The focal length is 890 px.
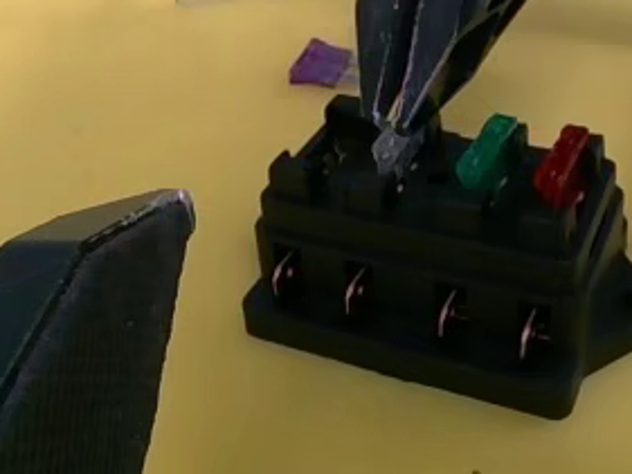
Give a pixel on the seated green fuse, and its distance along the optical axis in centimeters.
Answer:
(491,156), 16.5 centimeters

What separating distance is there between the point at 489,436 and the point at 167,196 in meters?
0.088

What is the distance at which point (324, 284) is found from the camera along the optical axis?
0.592ft

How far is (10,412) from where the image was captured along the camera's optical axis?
0.067m

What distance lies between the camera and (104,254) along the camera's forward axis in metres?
0.083

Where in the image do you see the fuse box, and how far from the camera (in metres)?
(453, 270), 0.166 metres

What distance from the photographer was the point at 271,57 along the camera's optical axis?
27.6 cm

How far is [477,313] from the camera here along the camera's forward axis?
0.553 ft

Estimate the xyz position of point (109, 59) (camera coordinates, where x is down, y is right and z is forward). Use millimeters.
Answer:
(-56, -64, 286)

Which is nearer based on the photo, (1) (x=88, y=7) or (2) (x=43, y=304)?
(2) (x=43, y=304)

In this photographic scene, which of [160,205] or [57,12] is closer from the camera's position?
[160,205]

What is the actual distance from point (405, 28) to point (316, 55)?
113 millimetres

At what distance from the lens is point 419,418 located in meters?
0.170

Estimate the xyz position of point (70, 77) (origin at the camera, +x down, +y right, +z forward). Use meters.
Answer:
(-0.049, -0.074, 0.281)

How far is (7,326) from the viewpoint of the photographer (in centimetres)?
7.2

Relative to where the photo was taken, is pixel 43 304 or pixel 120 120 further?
pixel 120 120

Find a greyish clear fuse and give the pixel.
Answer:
(390, 156)

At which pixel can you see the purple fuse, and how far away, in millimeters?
[318,64], 264 millimeters

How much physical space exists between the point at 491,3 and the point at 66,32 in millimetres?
190

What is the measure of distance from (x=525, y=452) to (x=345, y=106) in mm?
74

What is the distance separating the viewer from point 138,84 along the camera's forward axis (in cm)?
27.4
